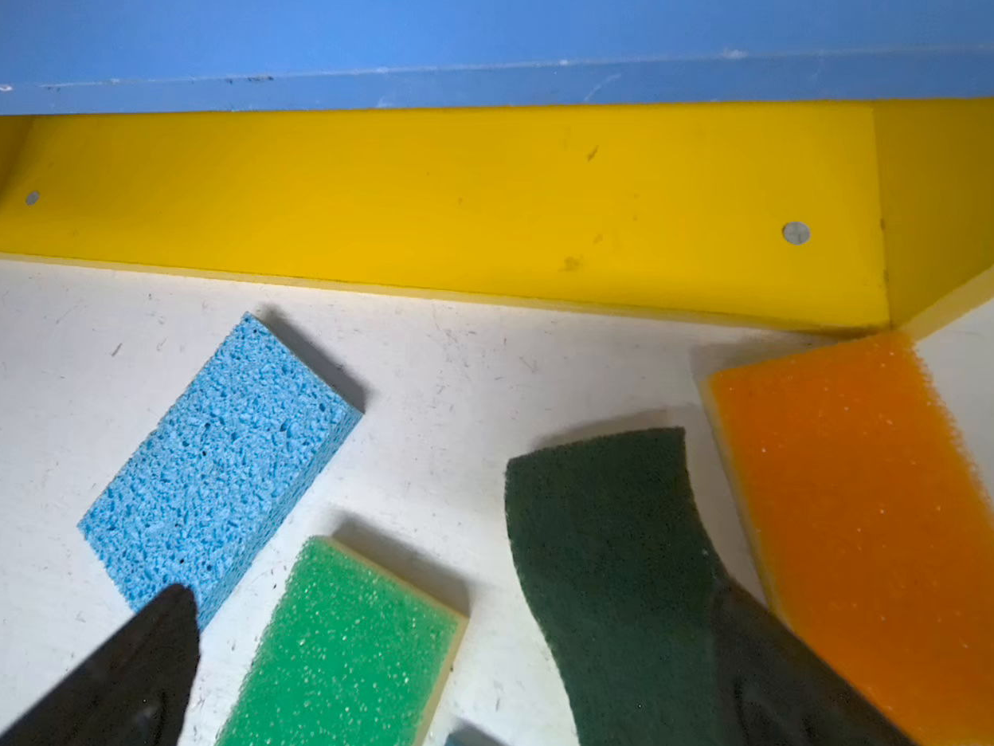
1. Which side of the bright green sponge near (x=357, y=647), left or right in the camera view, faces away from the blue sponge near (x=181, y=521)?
right
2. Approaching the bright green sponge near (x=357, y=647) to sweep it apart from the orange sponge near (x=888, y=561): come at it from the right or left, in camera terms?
right
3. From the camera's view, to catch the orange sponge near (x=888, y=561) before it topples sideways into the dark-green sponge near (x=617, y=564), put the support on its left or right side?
left
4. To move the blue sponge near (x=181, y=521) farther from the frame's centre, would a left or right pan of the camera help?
right
